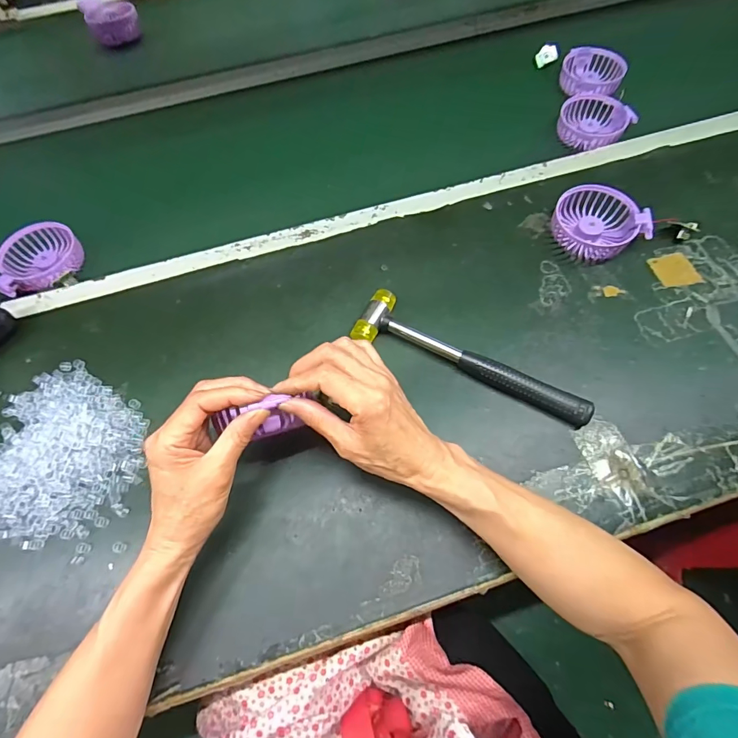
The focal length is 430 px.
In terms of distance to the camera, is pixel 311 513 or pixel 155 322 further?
pixel 155 322

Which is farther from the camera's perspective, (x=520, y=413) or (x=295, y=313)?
(x=295, y=313)

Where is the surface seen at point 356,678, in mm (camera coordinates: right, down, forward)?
(-12, 300, 417)

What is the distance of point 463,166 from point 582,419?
0.361m

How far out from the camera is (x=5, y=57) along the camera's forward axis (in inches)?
32.87

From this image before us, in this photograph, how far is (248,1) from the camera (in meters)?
0.884

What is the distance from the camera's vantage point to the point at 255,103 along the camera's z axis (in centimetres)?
68.3

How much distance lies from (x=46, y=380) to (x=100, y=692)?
0.950 feet

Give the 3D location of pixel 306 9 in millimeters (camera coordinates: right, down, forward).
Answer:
(-127, -730, 875)

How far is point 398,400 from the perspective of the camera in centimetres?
32.4

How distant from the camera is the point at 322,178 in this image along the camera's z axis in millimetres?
587

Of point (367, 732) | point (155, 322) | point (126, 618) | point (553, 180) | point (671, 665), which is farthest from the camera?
point (553, 180)

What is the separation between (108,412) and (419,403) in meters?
0.303

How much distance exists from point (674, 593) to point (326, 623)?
25.8 cm

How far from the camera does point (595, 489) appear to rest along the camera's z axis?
386 millimetres

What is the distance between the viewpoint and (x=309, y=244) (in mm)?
514

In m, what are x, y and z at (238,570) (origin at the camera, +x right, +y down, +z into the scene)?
(-0.111, 0.172, 0.367)

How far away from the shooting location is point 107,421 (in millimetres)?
412

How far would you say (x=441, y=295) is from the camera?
0.476m

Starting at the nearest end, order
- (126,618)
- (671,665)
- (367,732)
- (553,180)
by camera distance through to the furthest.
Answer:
(671,665) → (126,618) → (367,732) → (553,180)

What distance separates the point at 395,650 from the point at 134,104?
85.8cm

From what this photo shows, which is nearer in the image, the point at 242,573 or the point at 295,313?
the point at 242,573

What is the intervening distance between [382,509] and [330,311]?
21.6 centimetres
